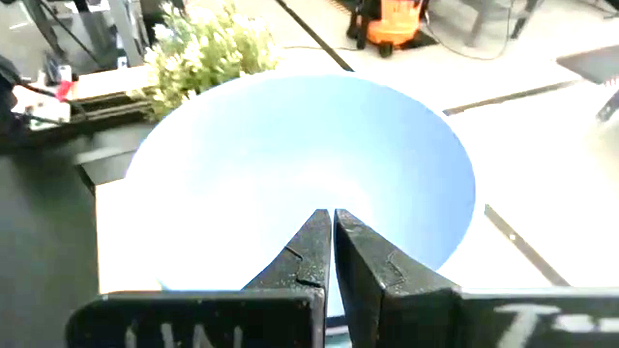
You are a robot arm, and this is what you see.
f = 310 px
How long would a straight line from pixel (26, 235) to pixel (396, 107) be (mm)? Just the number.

486

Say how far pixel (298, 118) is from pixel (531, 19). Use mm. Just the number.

4265

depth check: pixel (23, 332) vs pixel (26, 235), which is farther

pixel (26, 235)

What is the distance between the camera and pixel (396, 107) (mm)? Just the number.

181

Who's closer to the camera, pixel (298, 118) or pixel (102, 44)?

pixel (298, 118)

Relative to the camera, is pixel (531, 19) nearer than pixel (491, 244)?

no

